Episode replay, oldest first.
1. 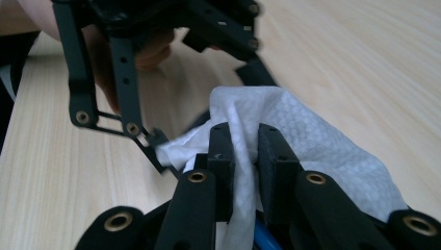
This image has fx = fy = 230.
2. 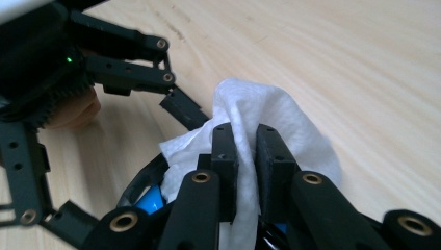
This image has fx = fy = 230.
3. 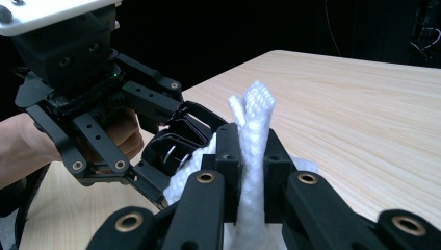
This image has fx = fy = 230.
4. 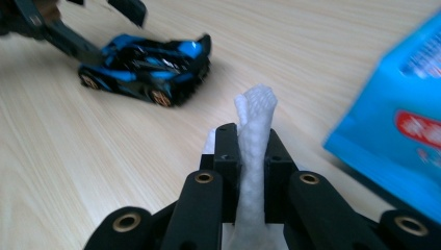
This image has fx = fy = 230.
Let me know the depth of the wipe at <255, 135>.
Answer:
9.2 centimeters.
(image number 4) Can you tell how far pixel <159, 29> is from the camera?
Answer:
29.1 centimeters.
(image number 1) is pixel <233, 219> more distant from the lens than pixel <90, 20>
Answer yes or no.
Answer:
No.
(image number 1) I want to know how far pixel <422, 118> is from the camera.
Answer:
15.1 centimeters.
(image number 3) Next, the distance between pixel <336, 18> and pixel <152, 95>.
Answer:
145.0 centimeters.
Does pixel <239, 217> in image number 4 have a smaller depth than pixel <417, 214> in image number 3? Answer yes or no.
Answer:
Yes.
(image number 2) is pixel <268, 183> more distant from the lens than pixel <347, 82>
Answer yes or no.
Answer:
No.
